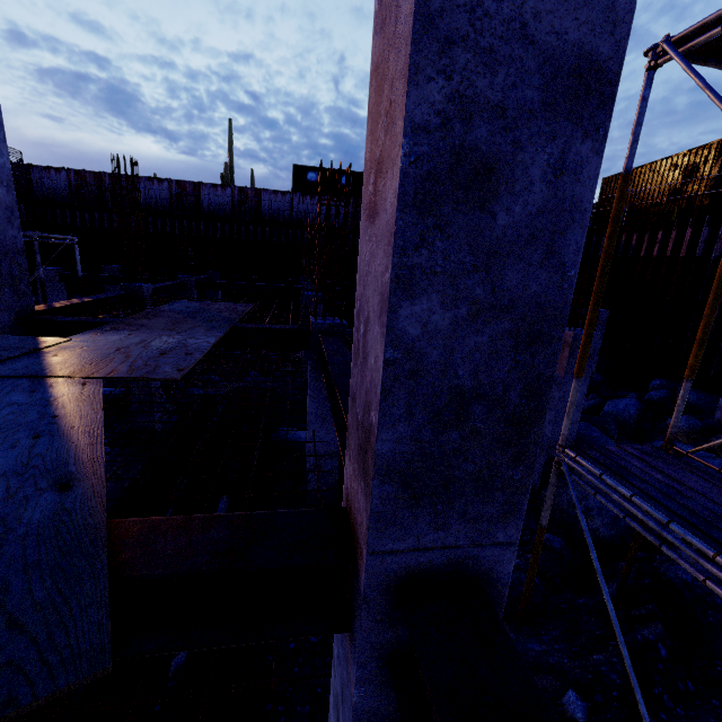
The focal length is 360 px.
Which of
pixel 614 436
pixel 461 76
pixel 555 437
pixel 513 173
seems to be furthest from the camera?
pixel 614 436

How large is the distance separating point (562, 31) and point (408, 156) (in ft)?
1.67

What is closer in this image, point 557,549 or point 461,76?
point 461,76

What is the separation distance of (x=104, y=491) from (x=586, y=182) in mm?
2301

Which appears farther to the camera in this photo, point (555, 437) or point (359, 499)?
point (555, 437)

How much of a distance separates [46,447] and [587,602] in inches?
261

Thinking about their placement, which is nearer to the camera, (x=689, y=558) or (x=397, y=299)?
(x=397, y=299)

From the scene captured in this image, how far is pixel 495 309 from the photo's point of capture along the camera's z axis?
1.13 metres

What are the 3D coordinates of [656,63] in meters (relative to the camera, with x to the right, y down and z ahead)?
(2.59, -2.61, 3.17)

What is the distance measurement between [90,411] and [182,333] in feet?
8.70

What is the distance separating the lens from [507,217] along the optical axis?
3.45 feet

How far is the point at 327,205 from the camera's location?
6.06 metres

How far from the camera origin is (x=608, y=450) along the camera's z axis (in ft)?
14.1

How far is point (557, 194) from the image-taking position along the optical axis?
3.48 feet

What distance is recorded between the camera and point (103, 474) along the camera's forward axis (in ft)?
6.05

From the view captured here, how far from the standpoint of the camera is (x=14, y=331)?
541cm

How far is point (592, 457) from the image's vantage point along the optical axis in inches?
163

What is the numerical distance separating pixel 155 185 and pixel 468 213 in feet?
95.4

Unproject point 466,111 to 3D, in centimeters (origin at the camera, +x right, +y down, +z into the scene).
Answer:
(28, -66, 96)

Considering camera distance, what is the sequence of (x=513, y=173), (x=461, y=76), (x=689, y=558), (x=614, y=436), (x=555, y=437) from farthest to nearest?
(x=614, y=436), (x=555, y=437), (x=689, y=558), (x=513, y=173), (x=461, y=76)

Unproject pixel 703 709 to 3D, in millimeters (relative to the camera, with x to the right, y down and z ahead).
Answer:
(3397, 3453, 3582)

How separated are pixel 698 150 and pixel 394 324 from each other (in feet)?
59.6

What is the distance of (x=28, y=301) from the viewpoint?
5.69 meters
